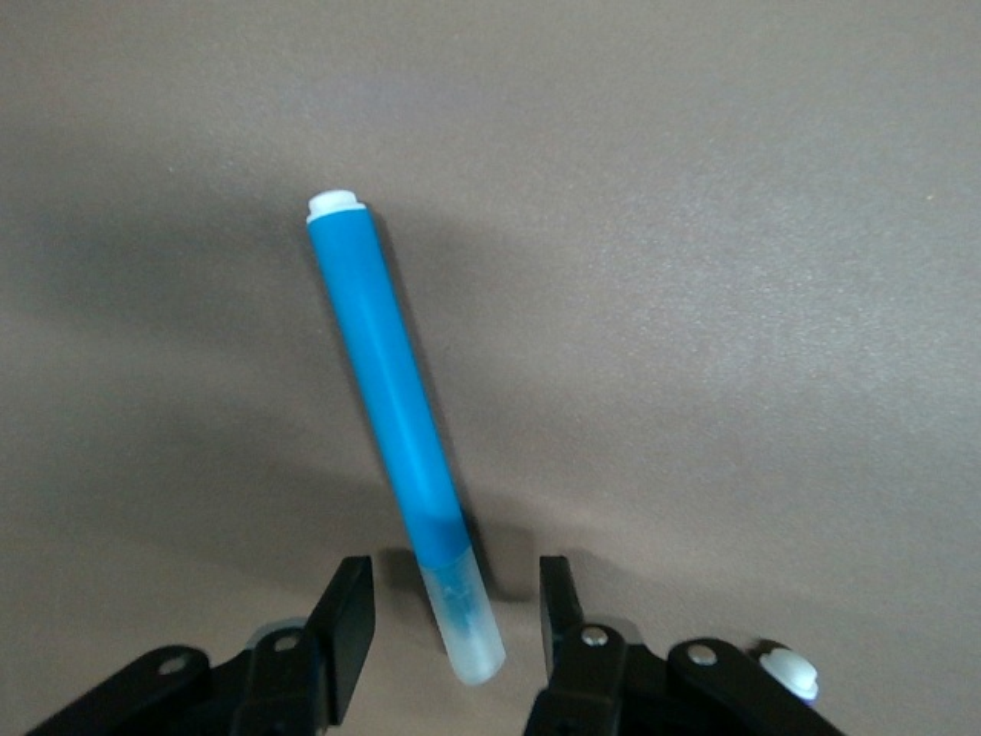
[request] What is the length of the blue marker at (391,422) at its widest or tallest, whichever is longer? Use inches. A rough figure will do. Use a full sentence.
[reply] The estimated length of the blue marker at (391,422) is 5 in.
[request] Could you estimate how far the blue marker at (391,422) is from the camera? Use inches. A rough figure will do. Use a full sentence.
[reply] In camera coordinates, the blue marker at (391,422) has a depth of 6 in.
[request] Would the blue marker at (391,422) make it through a 1 in-wide passage?
[reply] Yes
